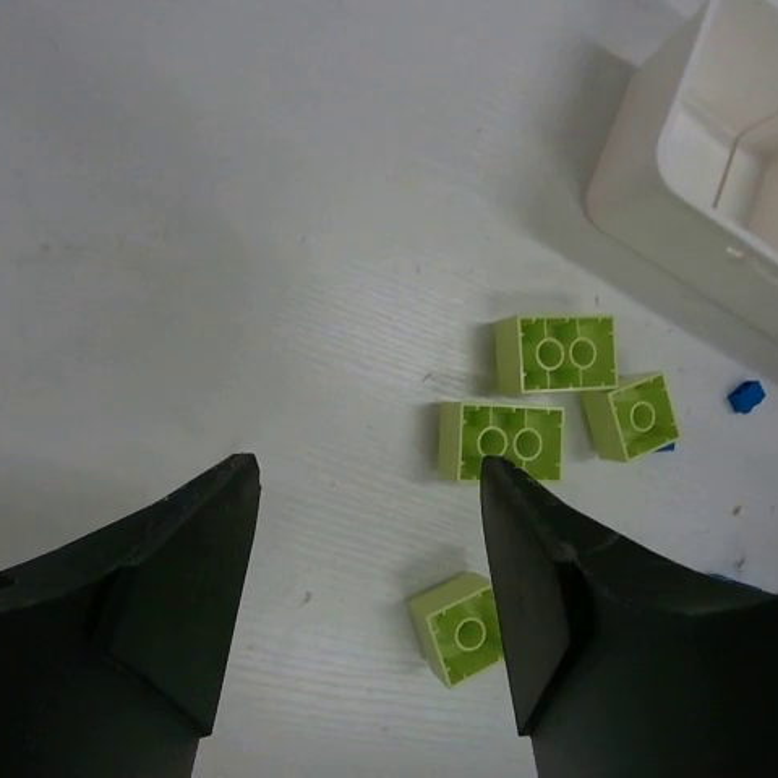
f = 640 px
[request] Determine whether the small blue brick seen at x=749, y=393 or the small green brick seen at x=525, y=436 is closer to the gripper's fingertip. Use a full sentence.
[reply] If you compare the small blue brick seen at x=749, y=393 and the small green brick seen at x=525, y=436, the one nearest the gripper jaws is the small green brick.
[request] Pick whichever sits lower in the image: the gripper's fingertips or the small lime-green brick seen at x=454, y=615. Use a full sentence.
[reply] In the image, the small lime-green brick seen at x=454, y=615 appears lower than the gripper's fingertips.
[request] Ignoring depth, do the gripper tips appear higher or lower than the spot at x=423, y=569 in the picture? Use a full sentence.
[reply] In the picture, the gripper tips appear higher than the spot at x=423, y=569.
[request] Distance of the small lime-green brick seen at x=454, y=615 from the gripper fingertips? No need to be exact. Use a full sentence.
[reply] The separation between the fingertips and the small lime-green brick seen at x=454, y=615 measures 122 mm.
